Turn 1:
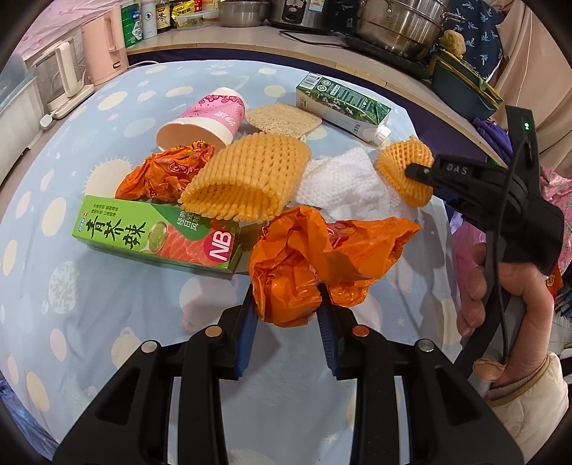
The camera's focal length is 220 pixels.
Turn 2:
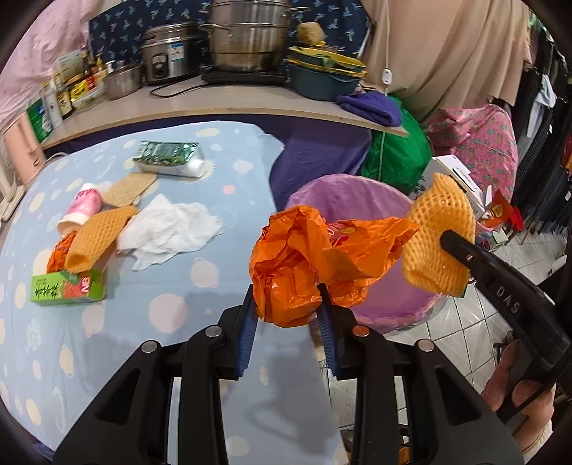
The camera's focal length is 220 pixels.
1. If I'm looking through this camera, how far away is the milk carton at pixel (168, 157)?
29.8 cm
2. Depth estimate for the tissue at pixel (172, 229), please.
24.5 cm
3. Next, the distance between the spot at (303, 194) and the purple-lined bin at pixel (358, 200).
12.3 cm
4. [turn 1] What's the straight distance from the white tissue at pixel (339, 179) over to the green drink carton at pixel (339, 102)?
13.4 cm
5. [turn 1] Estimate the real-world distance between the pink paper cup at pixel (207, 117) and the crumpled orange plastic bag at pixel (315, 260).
15.8 cm
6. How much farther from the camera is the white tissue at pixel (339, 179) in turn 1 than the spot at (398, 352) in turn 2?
10.7 cm
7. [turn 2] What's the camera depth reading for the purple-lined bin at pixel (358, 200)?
36.9 cm
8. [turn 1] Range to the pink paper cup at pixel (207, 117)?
16.8 cm
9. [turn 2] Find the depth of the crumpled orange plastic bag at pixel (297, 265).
10.3 cm
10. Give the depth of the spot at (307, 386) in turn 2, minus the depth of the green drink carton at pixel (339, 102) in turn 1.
-4.9 cm
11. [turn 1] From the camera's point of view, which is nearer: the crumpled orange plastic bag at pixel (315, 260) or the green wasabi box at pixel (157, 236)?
The crumpled orange plastic bag
